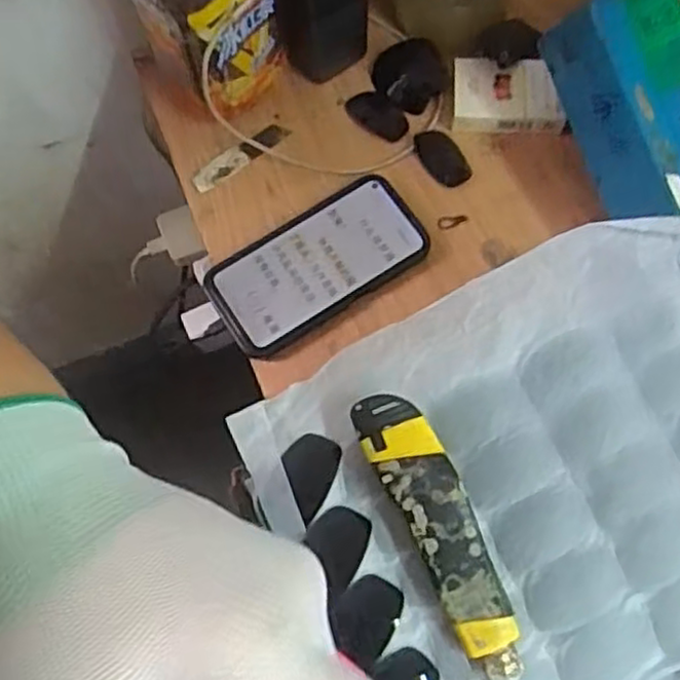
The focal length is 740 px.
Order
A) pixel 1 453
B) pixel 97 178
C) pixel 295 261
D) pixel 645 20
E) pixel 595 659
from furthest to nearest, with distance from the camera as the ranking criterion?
pixel 97 178
pixel 295 261
pixel 645 20
pixel 595 659
pixel 1 453

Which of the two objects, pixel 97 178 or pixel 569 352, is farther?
pixel 97 178

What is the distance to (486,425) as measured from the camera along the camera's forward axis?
16.37 inches

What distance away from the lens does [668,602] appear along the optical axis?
395 mm

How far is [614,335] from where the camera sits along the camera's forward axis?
416mm

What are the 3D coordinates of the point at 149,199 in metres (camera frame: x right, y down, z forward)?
(-0.215, -0.158, 0.838)

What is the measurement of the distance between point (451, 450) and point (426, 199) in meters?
0.248

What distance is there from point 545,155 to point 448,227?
0.105 m

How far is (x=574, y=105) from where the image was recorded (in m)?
0.523

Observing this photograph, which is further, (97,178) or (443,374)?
(97,178)

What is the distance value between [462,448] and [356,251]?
0.202 m

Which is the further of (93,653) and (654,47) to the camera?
(654,47)

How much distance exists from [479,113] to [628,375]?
0.272m

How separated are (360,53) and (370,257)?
201mm

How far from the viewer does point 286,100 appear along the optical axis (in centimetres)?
61.4

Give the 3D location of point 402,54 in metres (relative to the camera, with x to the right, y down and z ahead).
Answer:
(0.053, -0.241, 0.626)

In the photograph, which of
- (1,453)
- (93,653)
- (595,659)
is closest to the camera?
(93,653)

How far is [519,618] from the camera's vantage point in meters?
0.395

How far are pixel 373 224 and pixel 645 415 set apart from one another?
24.9cm

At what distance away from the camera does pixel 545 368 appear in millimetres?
417

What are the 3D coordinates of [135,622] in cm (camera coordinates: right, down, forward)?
(-4.5, 6.2, 16.4)

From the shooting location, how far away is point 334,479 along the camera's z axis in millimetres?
413

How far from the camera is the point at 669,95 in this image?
47.4cm
